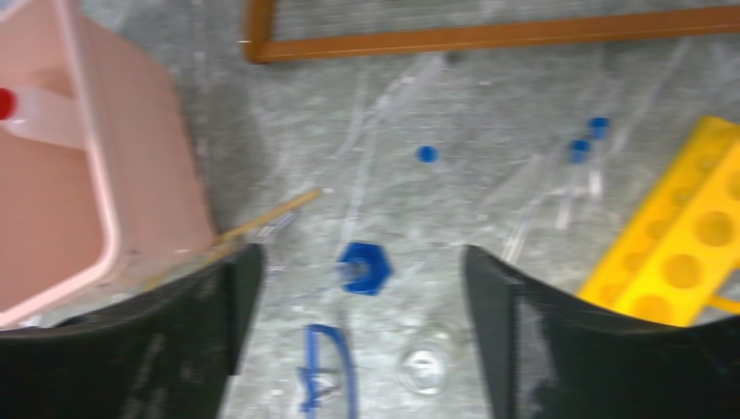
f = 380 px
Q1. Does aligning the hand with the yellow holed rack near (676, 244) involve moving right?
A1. Yes

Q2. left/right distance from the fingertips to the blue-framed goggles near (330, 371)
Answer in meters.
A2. 0.043 m to the left

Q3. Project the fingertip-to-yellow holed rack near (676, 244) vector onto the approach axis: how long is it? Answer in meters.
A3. 0.053 m

